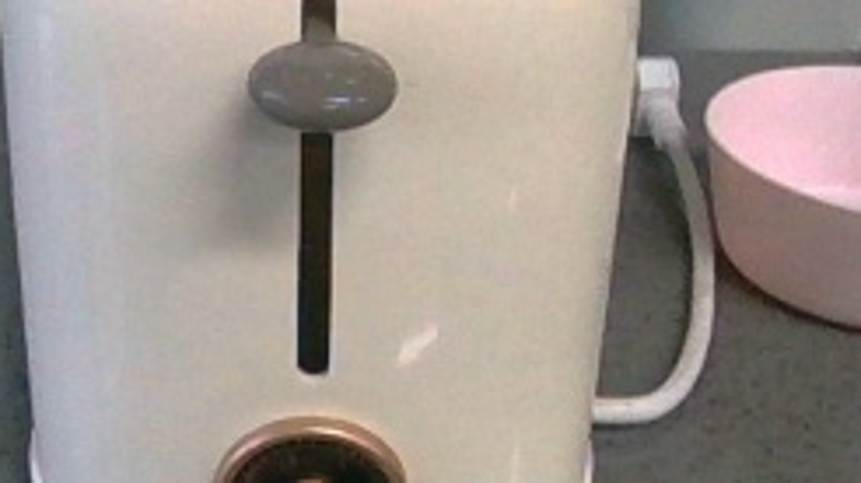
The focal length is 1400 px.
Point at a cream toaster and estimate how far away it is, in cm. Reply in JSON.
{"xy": [316, 75], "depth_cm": 22.6}
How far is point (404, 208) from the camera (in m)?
0.262
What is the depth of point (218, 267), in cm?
26.7
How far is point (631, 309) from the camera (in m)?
0.436
